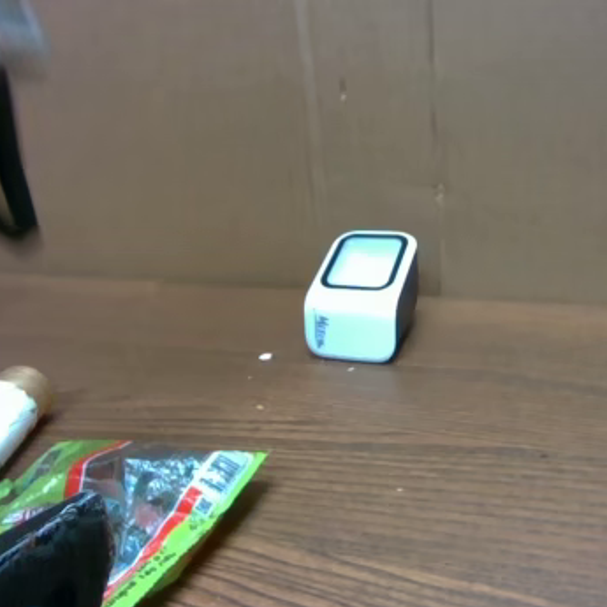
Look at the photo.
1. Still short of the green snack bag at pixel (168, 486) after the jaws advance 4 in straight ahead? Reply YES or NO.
YES
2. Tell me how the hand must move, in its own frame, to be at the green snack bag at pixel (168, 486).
5.3 in to the left; 6.8 in down; 8.0 in forward
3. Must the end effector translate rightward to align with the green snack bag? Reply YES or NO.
NO
